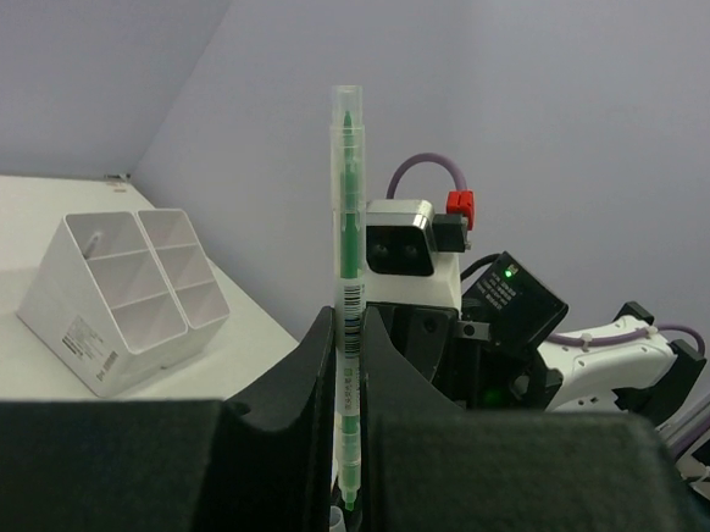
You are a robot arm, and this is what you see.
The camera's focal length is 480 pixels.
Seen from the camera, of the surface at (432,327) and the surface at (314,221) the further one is the surface at (314,221).
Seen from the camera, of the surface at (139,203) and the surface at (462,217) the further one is the surface at (139,203).
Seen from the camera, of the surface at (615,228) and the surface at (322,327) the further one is the surface at (615,228).
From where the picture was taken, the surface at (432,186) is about 791 millimeters away.
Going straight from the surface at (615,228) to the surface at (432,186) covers 291 millimeters.
